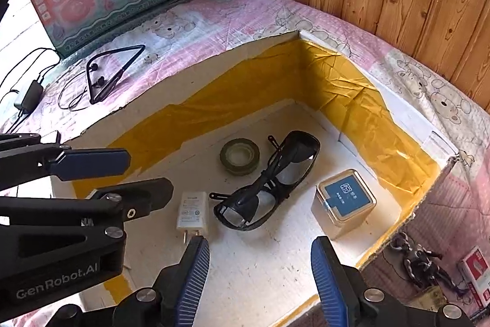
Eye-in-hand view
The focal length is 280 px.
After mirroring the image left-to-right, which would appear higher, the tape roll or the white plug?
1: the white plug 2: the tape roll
2
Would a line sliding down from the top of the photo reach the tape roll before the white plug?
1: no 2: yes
2
